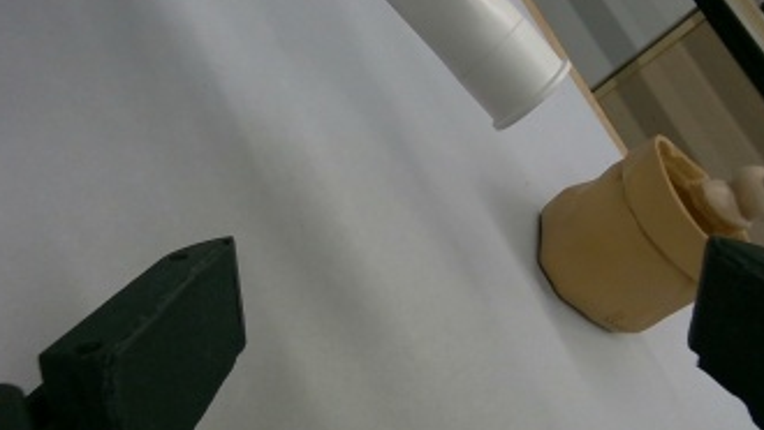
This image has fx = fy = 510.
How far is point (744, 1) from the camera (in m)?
1.187
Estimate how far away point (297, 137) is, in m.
0.193
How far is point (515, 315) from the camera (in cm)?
22.6
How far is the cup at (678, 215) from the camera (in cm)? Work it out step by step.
Real size ≈ 11.4 cm
Opposite edges: (553, 290), (762, 166)
Apparent size = √((762 − 553)² + (290 − 166)²) = 243 px
Distance = focal length × real size / apparent size = 510 × 11.4 / 243 = 23.9 cm
